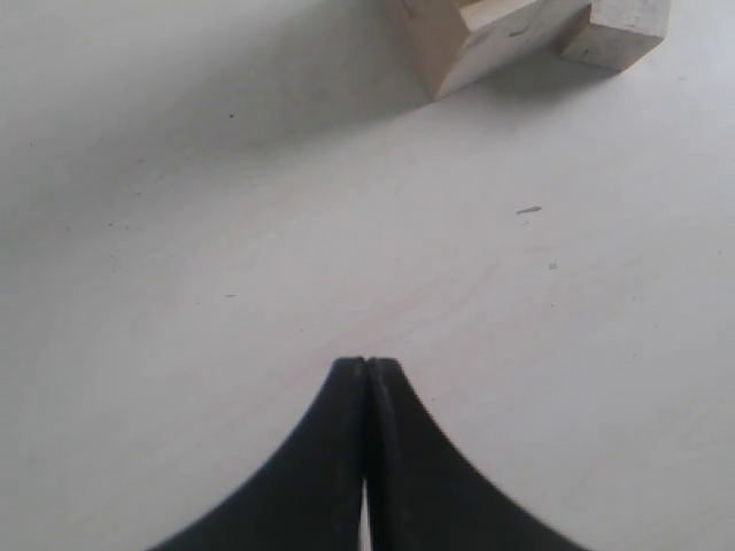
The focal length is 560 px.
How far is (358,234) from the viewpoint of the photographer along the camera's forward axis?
0.297 metres

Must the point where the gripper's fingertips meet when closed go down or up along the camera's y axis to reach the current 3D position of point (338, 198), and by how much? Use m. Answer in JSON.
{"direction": "up", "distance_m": 0.059}

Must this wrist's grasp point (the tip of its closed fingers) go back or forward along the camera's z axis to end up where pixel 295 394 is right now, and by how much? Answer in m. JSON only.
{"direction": "forward", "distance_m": 0.167}

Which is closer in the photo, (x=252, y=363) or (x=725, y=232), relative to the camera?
(x=252, y=363)

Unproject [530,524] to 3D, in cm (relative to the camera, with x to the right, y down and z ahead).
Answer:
(1.8, 3.1, 6.4)

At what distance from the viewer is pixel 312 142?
30.0 centimetres

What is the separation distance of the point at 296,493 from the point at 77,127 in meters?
0.280

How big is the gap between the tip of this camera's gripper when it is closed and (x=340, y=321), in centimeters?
17.3

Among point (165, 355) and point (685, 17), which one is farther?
point (685, 17)

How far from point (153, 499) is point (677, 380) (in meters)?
0.272

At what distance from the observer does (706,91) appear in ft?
1.042

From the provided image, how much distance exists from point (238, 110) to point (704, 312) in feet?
0.886

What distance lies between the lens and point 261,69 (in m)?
0.303

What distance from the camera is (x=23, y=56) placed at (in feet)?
0.971

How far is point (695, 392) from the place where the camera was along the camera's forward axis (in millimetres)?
299

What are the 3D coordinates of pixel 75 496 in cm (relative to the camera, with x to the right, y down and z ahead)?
(-14.0, 11.9, 27.5)

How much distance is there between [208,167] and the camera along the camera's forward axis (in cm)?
29.6

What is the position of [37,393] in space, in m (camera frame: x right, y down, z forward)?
(-0.160, 0.070, 0.279)

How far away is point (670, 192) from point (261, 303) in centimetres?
22.8

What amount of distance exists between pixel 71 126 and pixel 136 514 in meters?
0.196

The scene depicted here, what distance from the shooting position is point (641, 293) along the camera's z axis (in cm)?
30.3

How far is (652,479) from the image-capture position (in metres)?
0.293

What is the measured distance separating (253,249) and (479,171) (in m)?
0.127

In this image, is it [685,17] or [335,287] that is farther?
[685,17]

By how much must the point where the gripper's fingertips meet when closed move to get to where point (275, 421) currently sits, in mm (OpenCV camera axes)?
(-47, 54, 165)
